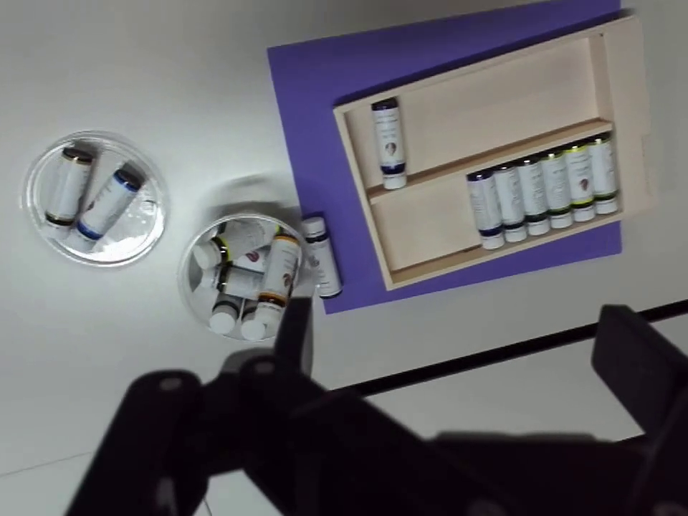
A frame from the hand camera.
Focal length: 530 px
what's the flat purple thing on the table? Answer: It's a purple mat or sheet lying under the wooden tray.
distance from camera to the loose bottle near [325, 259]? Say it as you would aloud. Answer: fifty centimetres
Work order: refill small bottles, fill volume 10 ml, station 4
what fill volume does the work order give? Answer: 10 ml
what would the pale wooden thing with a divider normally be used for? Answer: It's for storing and sorting small items in separate compartments.
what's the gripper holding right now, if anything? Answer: It isn't holding anything; the jaws are open.
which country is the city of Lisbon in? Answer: Portugal
